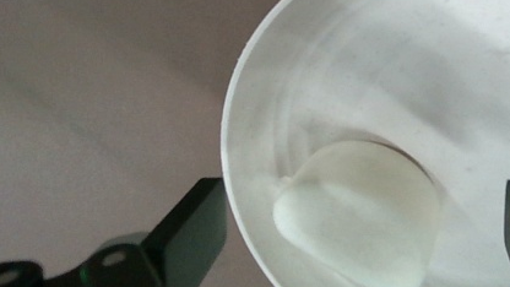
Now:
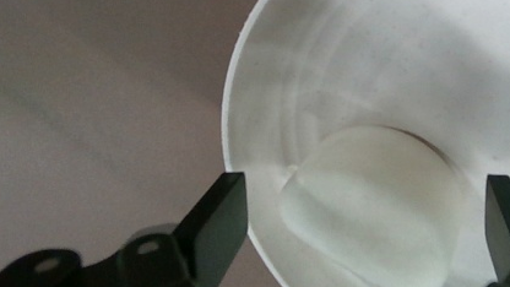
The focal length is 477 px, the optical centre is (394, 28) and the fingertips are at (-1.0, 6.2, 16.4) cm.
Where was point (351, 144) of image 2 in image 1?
[339, 157]
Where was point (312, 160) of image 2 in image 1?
[303, 172]
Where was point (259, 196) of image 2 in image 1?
[254, 205]
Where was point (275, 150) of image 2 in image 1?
[269, 162]
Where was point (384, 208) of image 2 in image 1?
[368, 215]
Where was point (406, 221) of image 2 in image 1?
[388, 227]
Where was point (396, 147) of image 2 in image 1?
[380, 160]
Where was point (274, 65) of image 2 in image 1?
[269, 86]
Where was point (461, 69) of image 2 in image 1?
[438, 90]
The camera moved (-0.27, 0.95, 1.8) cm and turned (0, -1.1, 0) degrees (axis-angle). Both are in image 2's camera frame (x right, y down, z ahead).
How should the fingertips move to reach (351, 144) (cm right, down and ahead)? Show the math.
In image 1: (339, 157)
Lens distortion: small
With the camera's turn undone = (339, 157) rotated by (0, 1.1, 0) degrees = (348, 157)
Shift in y = 157 - 144 = 13 px
Pixels from centre = 157 - 28 = 129 px
Depth = (focal length * move down - pixels from centre * move ahead) / shift = (477 * 0.95 - 129 * 1.8) / 13 = (453.15 - 232.2) / 13 = 220.95 / 13 = 17.0 cm
Right of the camera = (x - centre x) * depth / focal length = (351 - 394) * 17.0 / 477 = -1.5 cm
Down from the camera = (y - centre y) * depth / focal length = (144 - 28) * 17.0 / 477 = 4.1 cm
From the fingertips = (right, down, depth) - fingertips = (-1.5, 4.1, 17.0) - (-1.0, 6.2, 16.4) = (-0.5, -2.1, 0.6) cm
Between the fingers? no
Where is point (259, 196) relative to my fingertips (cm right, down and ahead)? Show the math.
In image 1: (254, 205)
Lens distortion: small
With the camera's turn undone = (254, 205) rotated by (0, 1.1, 0) degrees = (264, 204)
Shift in y = 204 - 196 = 8 px, too small to triangulate
Estimated depth ~ 18.2 cm
Right of the camera = (x - centre x) * depth / focal length = (259 - 394) * 18.2 / 477 = -5.2 cm
Down from the camera = (y - centre y) * depth / focal length = (196 - 28) * 18.2 / 477 = 6.4 cm
From the fingertips = (right, down, depth) - fingertips = (-5.2, 6.4, 18.2) - (-1.0, 6.2, 16.4) = (-4.2, 0.2, 1.8) cm
Between the fingers? no
